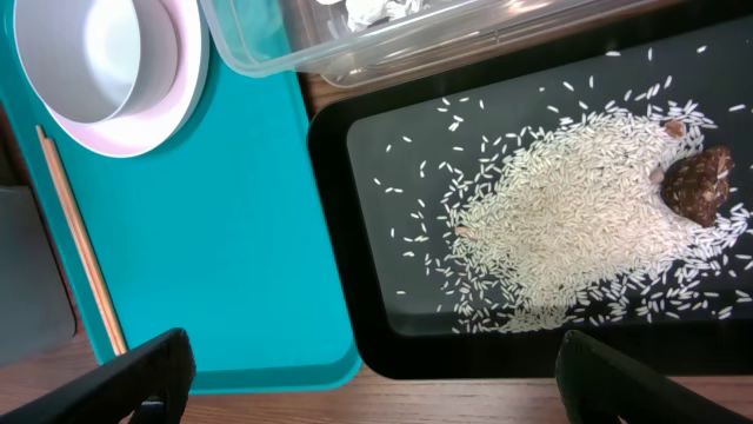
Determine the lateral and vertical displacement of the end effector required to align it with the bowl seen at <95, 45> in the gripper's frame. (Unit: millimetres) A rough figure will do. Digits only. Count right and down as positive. [-235, -66]
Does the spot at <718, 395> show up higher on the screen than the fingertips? no
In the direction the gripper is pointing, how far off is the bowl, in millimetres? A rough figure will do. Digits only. 272
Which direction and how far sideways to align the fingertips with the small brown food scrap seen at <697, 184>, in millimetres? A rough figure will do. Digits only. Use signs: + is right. +161
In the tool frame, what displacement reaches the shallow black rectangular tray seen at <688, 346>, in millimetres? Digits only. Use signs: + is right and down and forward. [+181, +90, +95]
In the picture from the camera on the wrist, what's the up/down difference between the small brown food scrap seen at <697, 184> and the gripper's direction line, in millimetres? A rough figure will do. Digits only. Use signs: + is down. -5
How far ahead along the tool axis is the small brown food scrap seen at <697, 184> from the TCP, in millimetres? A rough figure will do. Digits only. 106
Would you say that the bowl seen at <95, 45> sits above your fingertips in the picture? yes
